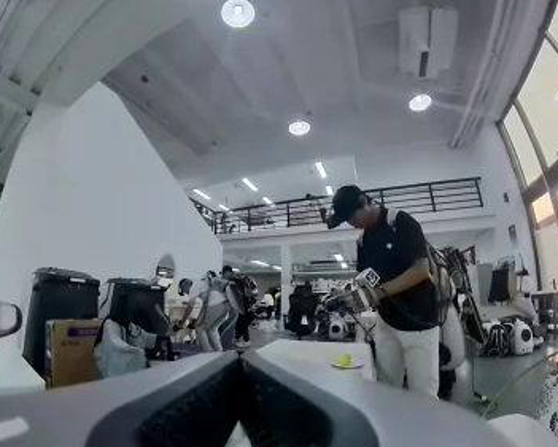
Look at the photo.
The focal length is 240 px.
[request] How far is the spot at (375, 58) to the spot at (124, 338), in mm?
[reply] About 6191 mm apart.
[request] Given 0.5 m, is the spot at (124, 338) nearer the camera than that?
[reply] nope
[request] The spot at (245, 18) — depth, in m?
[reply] Somewhere near 3.084 m.
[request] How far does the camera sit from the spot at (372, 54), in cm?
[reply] Somewhere near 445.3 cm.
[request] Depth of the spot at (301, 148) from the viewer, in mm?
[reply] That's 6926 mm.
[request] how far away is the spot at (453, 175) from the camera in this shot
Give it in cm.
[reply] It's roughly 547.3 cm from the lens.
